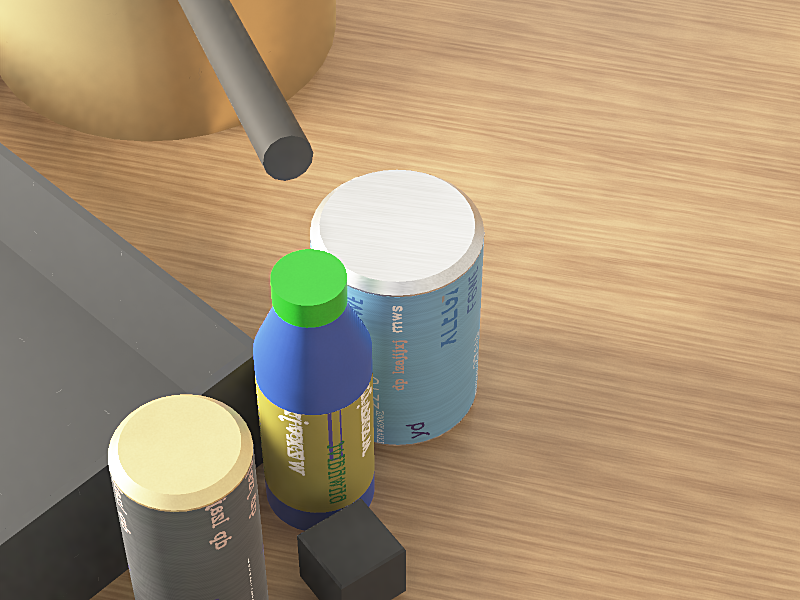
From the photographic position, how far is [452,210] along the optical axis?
0.779 metres

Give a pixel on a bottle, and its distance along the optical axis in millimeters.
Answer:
[314, 392], 729 millimeters

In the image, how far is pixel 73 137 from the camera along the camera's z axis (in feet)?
3.182

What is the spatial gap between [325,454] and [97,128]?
0.288 metres

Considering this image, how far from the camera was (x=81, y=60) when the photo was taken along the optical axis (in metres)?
0.930

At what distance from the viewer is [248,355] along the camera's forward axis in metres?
0.771

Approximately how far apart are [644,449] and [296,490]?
0.164 meters

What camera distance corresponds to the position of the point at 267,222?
928 millimetres

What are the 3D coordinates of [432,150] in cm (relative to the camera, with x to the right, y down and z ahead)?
(1.7, -7.9, 96.3)

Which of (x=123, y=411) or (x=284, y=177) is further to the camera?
(x=123, y=411)

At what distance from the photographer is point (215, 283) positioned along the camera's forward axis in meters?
0.900

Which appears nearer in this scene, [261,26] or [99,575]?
[99,575]

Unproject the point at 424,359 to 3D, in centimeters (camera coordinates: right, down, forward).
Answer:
(1.1, 2.6, 78.6)

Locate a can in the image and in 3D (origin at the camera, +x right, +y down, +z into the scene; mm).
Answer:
[411,294], at (5, -2, 753)

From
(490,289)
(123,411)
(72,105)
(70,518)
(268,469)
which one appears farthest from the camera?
(72,105)

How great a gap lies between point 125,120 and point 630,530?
13.74 inches

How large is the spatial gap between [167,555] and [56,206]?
0.743 ft

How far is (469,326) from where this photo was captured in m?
0.793

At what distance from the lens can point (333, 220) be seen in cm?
77.5
